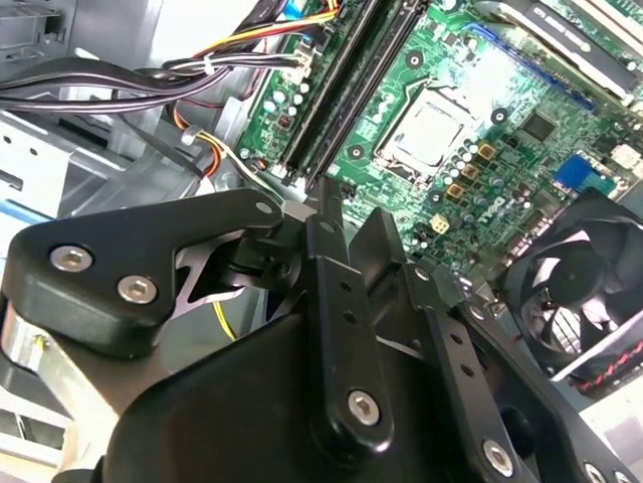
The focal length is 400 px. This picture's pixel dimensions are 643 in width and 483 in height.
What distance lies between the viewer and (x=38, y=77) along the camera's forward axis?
17.9 centimetres

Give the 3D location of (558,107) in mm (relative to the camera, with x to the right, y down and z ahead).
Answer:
(169, -93, 280)

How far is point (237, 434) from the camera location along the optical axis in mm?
59

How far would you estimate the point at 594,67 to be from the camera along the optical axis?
0.666 feet

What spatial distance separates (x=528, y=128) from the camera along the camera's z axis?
28.7 cm

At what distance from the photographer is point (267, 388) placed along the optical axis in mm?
68

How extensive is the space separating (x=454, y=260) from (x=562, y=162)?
0.113 meters

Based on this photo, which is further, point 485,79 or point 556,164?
point 556,164

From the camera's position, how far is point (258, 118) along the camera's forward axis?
0.294 meters

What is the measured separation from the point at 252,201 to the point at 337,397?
0.067 m

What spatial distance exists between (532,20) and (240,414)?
221mm

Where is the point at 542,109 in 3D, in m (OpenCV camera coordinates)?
(0.158, -0.092, 0.282)

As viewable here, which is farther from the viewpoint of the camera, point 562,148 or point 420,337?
point 562,148

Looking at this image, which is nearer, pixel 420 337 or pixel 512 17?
pixel 420 337

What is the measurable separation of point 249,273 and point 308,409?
0.053 meters

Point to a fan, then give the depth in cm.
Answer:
(578, 292), 23.3 cm

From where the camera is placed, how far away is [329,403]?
0.063 m

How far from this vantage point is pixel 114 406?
63 mm
